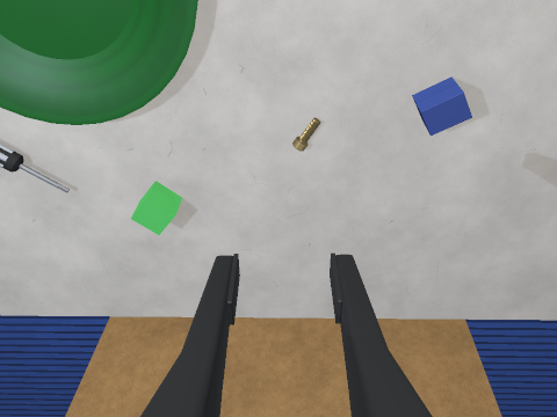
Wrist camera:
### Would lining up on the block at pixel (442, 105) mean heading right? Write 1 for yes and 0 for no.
1

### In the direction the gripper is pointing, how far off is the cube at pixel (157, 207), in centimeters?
About 24.7 cm, forward only.

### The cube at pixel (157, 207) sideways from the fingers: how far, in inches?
Should be 4.6 in left.

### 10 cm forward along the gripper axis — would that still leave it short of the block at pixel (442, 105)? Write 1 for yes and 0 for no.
1

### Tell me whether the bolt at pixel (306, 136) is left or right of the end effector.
I'm going with right.

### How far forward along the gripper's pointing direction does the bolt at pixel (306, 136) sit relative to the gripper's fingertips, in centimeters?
26.1 cm along the approach axis.

